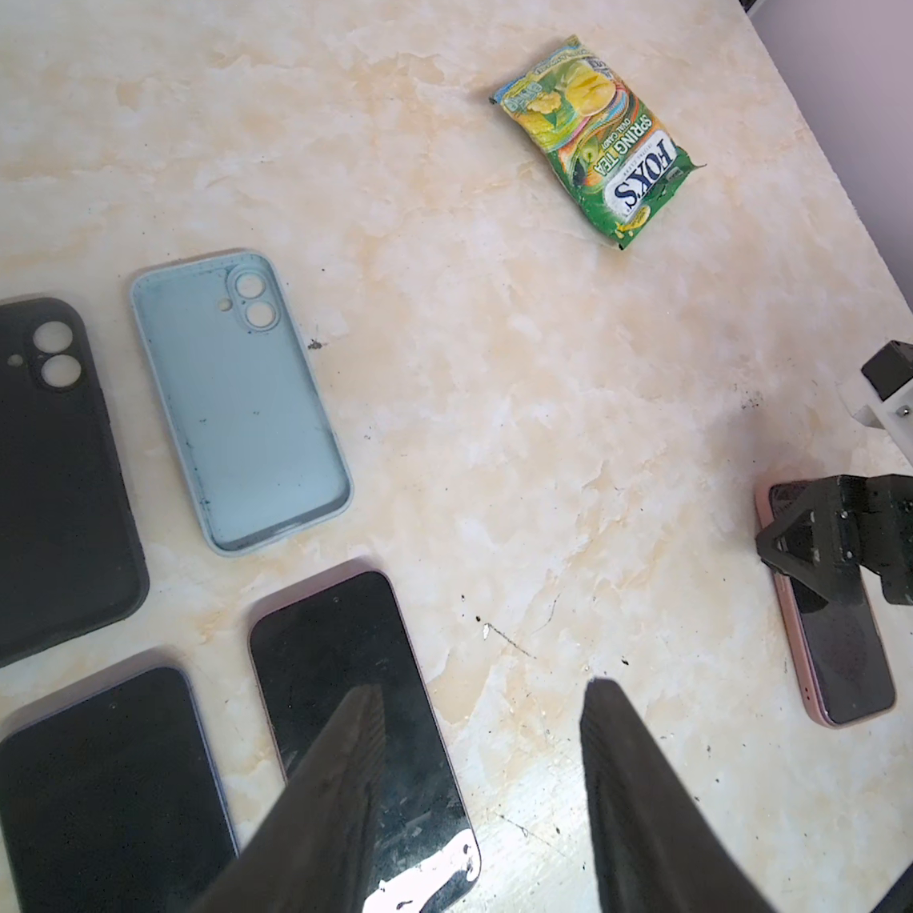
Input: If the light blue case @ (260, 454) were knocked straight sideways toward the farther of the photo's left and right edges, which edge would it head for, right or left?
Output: Right
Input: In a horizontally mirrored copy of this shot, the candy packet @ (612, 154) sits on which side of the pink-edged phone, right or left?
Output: Right
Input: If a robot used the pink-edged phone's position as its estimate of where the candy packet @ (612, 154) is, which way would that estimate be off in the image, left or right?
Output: Right
